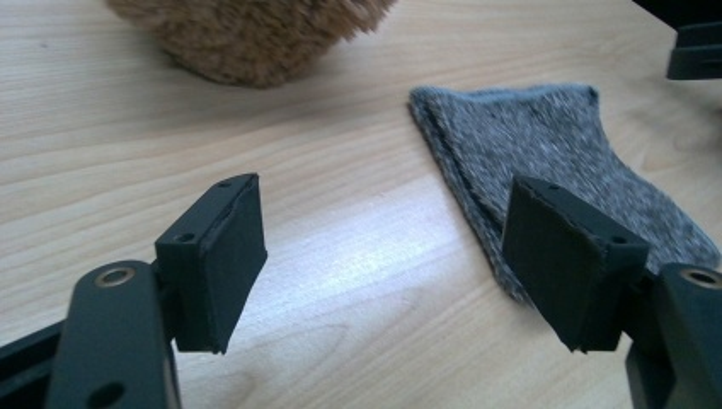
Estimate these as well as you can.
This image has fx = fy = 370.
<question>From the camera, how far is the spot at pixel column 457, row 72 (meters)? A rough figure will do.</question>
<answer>0.28 m</answer>
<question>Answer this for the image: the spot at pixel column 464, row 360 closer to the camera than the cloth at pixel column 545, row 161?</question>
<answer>Yes</answer>
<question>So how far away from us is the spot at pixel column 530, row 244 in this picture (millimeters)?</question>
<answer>95 mm</answer>
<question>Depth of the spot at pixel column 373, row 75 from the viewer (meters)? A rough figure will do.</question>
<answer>0.25 m</answer>
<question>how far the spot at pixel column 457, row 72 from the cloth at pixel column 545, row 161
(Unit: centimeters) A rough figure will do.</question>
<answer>10 cm</answer>
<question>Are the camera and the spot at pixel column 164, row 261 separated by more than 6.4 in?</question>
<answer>No</answer>
